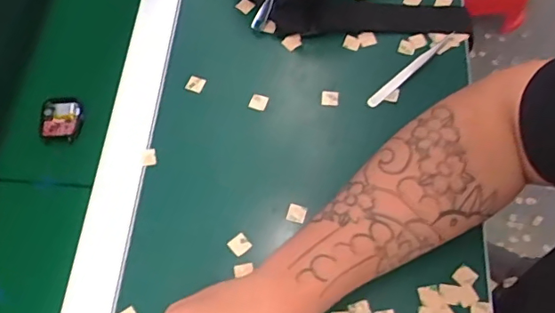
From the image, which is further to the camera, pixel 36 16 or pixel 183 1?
pixel 36 16

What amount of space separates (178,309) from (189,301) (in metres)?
0.011

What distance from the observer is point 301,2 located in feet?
1.758

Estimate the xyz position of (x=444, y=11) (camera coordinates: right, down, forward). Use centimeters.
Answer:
(17.8, -15.5, 56.6)

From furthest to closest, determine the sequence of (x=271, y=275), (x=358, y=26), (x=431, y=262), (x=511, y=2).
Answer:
(x=511, y=2) → (x=358, y=26) → (x=431, y=262) → (x=271, y=275)

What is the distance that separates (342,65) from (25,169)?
12.60 inches

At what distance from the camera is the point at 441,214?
397mm

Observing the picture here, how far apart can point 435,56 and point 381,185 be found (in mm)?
200

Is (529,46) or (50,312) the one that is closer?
(50,312)

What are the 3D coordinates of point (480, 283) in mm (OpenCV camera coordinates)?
(167, 104, 436)

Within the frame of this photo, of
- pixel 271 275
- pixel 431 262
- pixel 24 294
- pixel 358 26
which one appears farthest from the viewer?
pixel 358 26

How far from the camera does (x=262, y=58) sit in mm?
542

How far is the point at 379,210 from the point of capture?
39.6 cm

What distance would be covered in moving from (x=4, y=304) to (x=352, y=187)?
0.335 meters

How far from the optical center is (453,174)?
0.397 metres

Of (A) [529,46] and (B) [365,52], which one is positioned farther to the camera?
(A) [529,46]

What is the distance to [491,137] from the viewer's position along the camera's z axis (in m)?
0.404

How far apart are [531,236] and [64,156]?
1.133m

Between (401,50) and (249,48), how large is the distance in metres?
0.156

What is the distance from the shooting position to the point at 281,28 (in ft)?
1.790

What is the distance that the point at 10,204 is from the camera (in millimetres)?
489

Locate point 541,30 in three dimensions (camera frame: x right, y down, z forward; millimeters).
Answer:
(742, -354, 1495)

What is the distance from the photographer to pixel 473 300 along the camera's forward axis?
427 millimetres
